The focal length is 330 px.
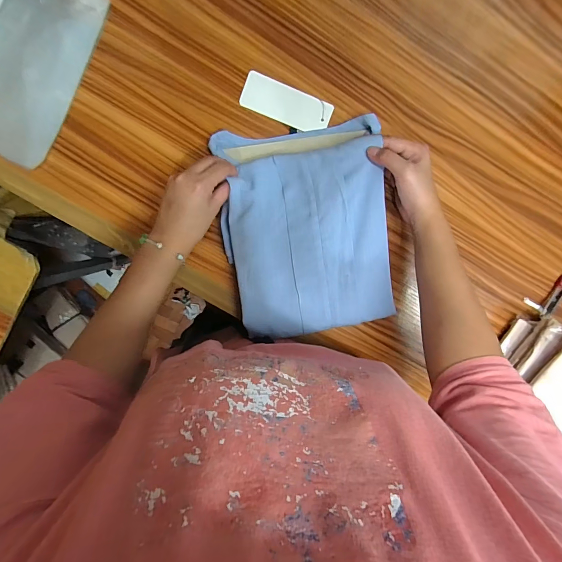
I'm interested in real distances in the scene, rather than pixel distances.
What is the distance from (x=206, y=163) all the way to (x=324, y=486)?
1.116 ft

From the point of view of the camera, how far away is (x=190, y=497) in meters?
0.166

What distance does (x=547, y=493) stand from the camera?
0.708 ft

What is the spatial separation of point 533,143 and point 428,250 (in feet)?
0.825

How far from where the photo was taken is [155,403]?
220 millimetres

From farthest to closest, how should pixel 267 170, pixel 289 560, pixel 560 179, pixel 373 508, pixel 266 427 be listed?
pixel 560 179
pixel 267 170
pixel 266 427
pixel 373 508
pixel 289 560

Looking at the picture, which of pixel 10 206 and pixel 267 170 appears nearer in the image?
pixel 267 170

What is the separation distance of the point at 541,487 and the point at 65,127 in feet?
1.970

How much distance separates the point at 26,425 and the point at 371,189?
0.419 meters

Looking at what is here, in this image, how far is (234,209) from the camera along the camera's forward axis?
412mm

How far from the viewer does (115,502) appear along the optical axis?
16.3 cm

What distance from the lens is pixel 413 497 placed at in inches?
7.31

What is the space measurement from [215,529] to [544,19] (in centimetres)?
66.8

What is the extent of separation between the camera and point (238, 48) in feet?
1.377

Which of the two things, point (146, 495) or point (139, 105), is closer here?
point (146, 495)

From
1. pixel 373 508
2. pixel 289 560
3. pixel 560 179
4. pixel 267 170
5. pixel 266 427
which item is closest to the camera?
pixel 289 560

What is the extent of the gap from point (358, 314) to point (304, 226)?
0.140 m

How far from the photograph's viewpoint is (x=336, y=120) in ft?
1.438

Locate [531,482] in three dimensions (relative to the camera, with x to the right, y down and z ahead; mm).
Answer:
(172, 139, 224)

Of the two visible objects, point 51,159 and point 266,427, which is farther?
point 51,159

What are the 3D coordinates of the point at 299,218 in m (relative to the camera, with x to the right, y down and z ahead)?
(0.023, -0.081, 0.422)

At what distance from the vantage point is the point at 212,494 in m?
0.172

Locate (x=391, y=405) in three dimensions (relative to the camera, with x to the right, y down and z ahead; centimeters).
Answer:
(8.2, 9.2, 24.3)
